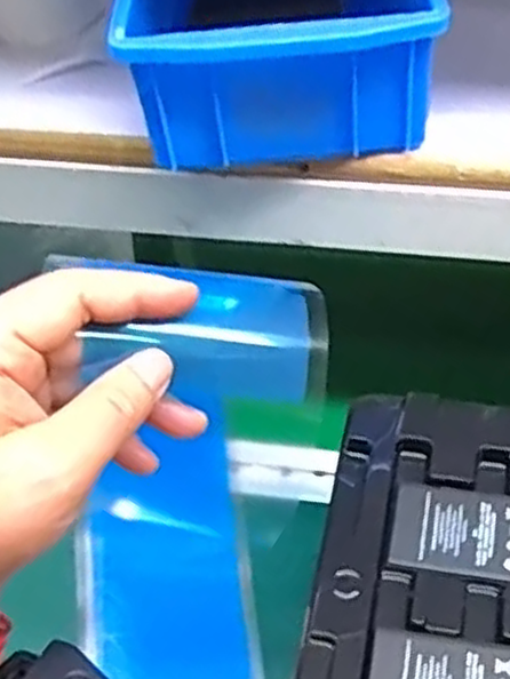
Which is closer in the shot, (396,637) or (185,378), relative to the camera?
(396,637)

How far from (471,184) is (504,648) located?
0.202 metres

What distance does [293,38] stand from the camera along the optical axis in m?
0.345

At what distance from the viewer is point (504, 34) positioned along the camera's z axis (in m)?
0.451

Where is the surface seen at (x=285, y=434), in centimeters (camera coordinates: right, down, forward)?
(2.2, 6.7, 59.0)

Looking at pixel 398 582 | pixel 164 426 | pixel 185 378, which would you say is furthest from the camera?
pixel 185 378

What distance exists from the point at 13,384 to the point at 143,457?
0.222 ft

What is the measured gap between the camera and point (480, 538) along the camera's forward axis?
36.5 centimetres

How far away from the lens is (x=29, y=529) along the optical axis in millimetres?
260

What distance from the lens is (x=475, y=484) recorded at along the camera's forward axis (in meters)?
0.385

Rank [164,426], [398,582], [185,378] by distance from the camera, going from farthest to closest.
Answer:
1. [185,378]
2. [398,582]
3. [164,426]

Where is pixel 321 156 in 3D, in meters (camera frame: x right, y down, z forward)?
(0.031, -0.080, 0.390)

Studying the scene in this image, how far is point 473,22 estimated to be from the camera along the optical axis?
444 millimetres

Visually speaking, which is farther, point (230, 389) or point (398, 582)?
point (230, 389)

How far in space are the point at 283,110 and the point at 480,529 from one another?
0.659 feet

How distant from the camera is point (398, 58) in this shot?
1.163 ft

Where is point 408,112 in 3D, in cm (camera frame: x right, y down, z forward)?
(6.6, -9.4, 36.9)

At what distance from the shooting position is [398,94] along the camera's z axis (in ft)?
1.200

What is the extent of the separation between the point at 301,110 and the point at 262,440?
0.264 m

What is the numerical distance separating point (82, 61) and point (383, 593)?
0.303 meters

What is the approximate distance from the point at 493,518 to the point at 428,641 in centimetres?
6.7

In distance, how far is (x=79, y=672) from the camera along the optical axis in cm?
30.5

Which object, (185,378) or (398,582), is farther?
(185,378)
